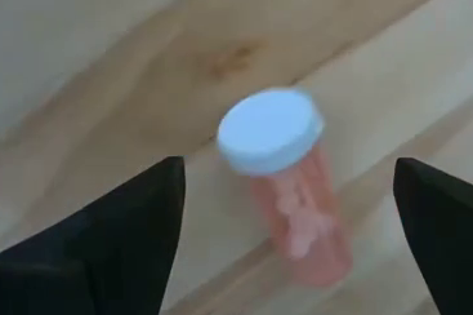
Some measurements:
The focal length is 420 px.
range to the pink-orange medicine bottle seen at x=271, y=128 from gripper tips (centimeters) = 1.4
